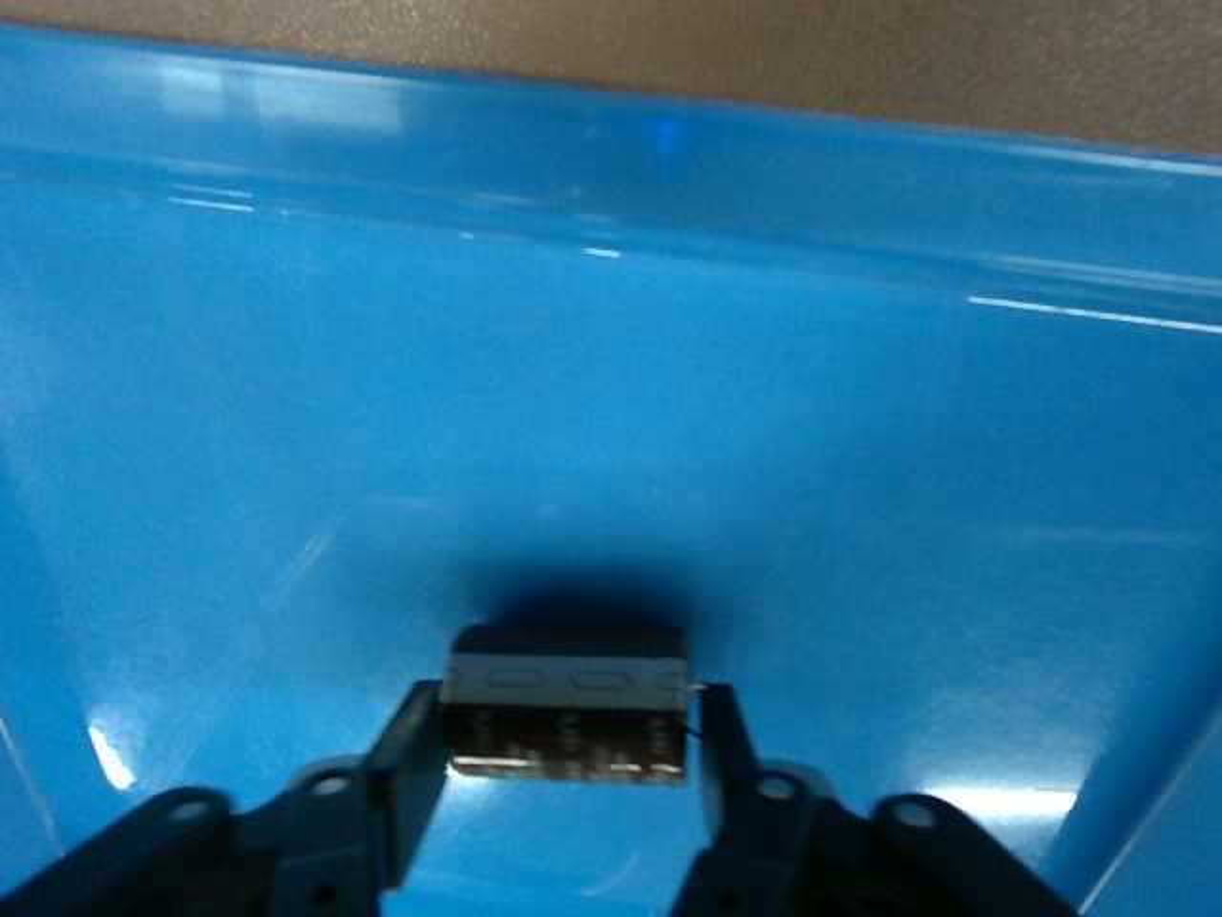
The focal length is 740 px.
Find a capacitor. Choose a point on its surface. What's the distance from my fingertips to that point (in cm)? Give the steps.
Where the fingertips would meet: pixel (570, 746), depth ≈ 16.4 cm
Capacitor: pixel (545, 705), depth ≈ 13.9 cm
Ahead = object depth − fingertip depth = 13.9 − 16.4 = -2.5 cm
Right of the fingertips ≈ -0.3 cm
Down from the fingertips ≈ -1.7 cm
Straight-line distance = √(ahead² + right² + down²) = √((-2.5)² + (-0.3)² + (-1.7)²) = 3.0 cm
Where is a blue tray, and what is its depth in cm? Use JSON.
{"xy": [384, 354], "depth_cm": 13.4}
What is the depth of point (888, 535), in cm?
14.2
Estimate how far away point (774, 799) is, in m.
0.112
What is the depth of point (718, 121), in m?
0.110
